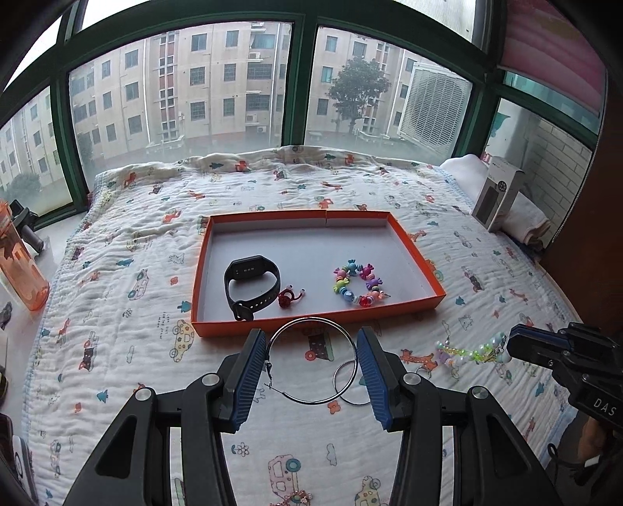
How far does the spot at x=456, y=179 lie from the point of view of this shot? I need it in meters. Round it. 0.60
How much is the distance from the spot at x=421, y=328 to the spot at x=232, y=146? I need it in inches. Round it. 22
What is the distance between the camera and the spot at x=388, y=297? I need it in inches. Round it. 12
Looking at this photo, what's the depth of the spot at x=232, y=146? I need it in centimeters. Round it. 51
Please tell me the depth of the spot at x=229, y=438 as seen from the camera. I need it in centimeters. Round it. 16
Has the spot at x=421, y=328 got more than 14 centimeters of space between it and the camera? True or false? True.
